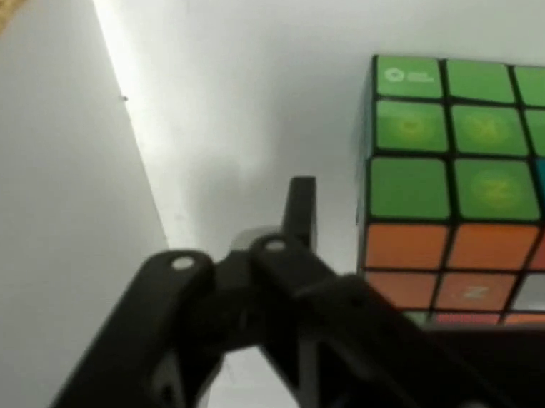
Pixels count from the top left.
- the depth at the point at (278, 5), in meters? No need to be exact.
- 0.15 meters from the camera.
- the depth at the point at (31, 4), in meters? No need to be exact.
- 0.13 meters from the camera.
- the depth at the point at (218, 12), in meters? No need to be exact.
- 0.15 meters from the camera.
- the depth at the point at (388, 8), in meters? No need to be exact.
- 0.14 meters from the camera.
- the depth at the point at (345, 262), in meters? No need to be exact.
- 0.23 meters from the camera.
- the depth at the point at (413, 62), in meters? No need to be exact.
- 0.15 meters from the camera.
